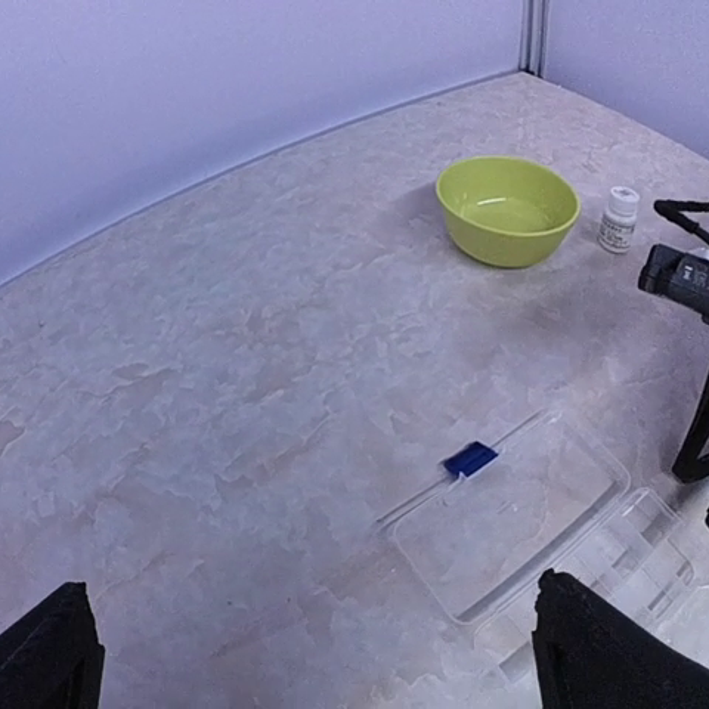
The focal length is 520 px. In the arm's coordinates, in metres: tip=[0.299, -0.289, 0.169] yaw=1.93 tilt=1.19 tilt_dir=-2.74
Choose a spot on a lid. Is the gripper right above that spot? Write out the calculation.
Lid: at (479, 542)
Where the gripper would land: (349, 687)
Gap right in the image ≈ 0.072 m
Gap up in the image ≈ 0.069 m
Image right, in the arm's axes = (cos(yaw), sin(yaw)) = (cos(1.93), sin(1.93)) = (-0.352, 0.936)
Image up, in the arm's axes = (-sin(yaw), cos(yaw)) = (-0.936, -0.352)
Move = gap right × image right + gap up × image up = 0.072 × (-0.352, 0.936) + 0.069 × (-0.936, -0.352) = (-0.090, 0.043) m
Goal = tip + move = (0.299, -0.289) + (-0.090, 0.043) = (0.209, -0.246) m
Distance to move = √((-0.090)² + 0.043²) = 0.100 m
Lined up (within 0.02 m)? 0.100 ≥ 0.02, so no
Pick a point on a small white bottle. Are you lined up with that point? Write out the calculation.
Small white bottle: at (621, 213)
Where the gripper would land: (349, 687)
Gap right in the image ≈ 0.240 m
Gap up in the image ≈ 0.293 m
Image right, in the arm's axes = (cos(yaw), sin(yaw)) = (cos(1.93), sin(1.93)) = (-0.352, 0.936)
Image up, in the arm's axes = (-sin(yaw), cos(yaw)) = (-0.936, -0.352)
Move = gap right × image right + gap up × image up = 0.240 × (-0.352, 0.936) + 0.293 × (-0.936, -0.352) = (-0.359, 0.122) m
Goal = tip + move = (0.299, -0.289) + (-0.359, 0.122) = (-0.060, -0.167) m
Distance to move = √((-0.359)² + 0.122²) = 0.379 m
Lined up (within 0.02 m)? 0.379 ≥ 0.02, so no
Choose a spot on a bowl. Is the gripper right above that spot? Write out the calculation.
Bowl: at (508, 207)
Where the gripper would land: (349, 687)
Gap right in the image ≈ 0.157 m
Gap up in the image ≈ 0.336 m
Image right, in the arm's axes = (cos(yaw), sin(yaw)) = (cos(1.93), sin(1.93)) = (-0.352, 0.936)
Image up, in the arm's axes = (-sin(yaw), cos(yaw)) = (-0.936, -0.352)
Move = gap right × image right + gap up × image up = 0.157 × (-0.352, 0.936) + 0.336 × (-0.936, -0.352) = (-0.370, 0.029) m
Goal = tip + move = (0.299, -0.289) + (-0.370, 0.029) = (-0.071, -0.260) m
Distance to move = √((-0.370)² + 0.029²) = 0.371 m
Lined up (within 0.02 m)? 0.371 ≥ 0.02, so no
